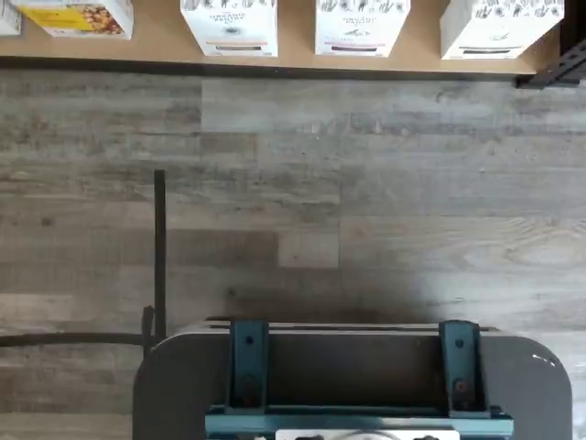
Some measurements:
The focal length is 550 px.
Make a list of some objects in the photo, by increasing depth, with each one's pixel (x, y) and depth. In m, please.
1. white box: [471, 29], 0.763 m
2. white box: [352, 27], 0.774 m
3. white box: [221, 27], 0.780 m
4. brown wooden shelf: [161, 34], 0.908 m

